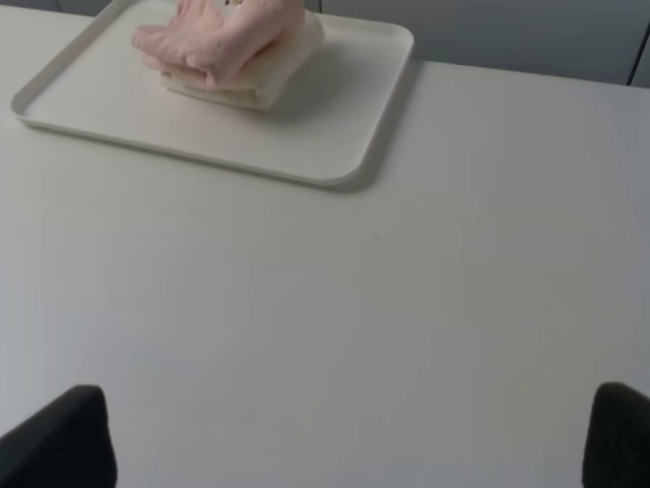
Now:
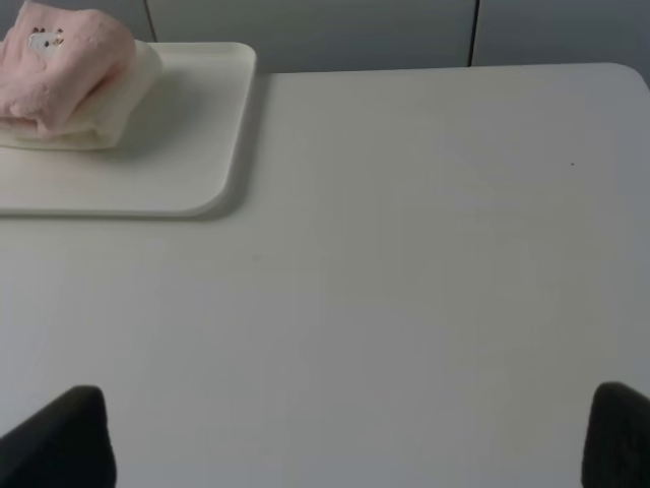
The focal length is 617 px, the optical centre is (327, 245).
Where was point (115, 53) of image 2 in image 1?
[286, 21]
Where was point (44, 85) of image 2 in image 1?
[219, 42]
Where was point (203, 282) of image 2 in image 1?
[325, 248]
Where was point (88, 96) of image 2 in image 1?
[255, 57]
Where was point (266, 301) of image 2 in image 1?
[380, 278]
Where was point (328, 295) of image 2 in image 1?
[441, 285]
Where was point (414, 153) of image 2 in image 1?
[556, 162]
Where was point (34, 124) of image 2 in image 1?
[203, 76]
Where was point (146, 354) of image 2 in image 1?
[264, 302]
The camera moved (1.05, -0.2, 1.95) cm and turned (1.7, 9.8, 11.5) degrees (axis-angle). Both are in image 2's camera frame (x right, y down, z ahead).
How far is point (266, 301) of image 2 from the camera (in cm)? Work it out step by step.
Match in image 1: (380, 278)
Lens distortion: small
With the camera's turn undone = (380, 278) rotated by (-1.7, -9.8, -11.5) degrees = (282, 296)
Shift in x = 282 - 266 = 16 px
Pixels from centre = 282 - 327 = -45 px
Depth = (focal length * move right - pixels from centre * move ahead) / shift = (617 * 1.05 - (-45) * 1.95) / 16 = (647.85 - (-87.75)) / 16 = 735.6 / 16 = 46.0 cm
